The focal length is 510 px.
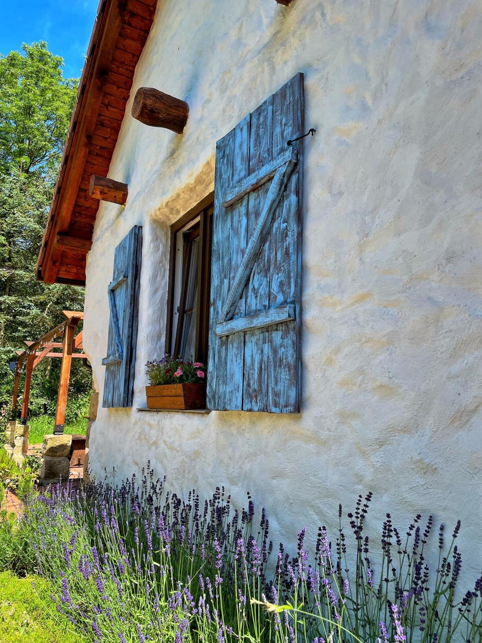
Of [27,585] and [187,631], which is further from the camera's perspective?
[27,585]

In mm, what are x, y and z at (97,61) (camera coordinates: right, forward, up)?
(-1440, 5105, 2604)

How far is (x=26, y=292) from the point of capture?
55.7ft

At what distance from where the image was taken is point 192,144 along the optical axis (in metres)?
3.73

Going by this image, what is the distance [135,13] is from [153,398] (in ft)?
12.5

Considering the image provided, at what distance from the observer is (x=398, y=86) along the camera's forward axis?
1938 millimetres

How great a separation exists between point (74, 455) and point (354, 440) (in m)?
7.29

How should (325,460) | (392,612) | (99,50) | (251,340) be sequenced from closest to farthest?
(392,612)
(325,460)
(251,340)
(99,50)

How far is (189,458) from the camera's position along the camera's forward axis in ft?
10.5

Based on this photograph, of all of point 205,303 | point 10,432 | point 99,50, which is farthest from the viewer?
point 10,432

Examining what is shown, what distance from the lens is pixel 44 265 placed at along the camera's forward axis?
7.10 meters

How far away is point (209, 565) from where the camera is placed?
7.79 feet

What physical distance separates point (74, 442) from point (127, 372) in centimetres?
451

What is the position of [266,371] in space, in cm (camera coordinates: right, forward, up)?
(12, 239, -23)

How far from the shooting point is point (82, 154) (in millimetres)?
5902

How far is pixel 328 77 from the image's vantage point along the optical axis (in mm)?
2342

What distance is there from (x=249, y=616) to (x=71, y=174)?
5.33 metres

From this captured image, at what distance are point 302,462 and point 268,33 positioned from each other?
234cm

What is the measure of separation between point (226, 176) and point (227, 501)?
1.81 m

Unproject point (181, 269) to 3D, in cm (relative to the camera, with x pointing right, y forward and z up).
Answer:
(-50, 430, 44)

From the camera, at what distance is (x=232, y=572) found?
2.31 metres

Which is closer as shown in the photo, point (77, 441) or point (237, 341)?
point (237, 341)

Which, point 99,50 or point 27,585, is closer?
point 27,585
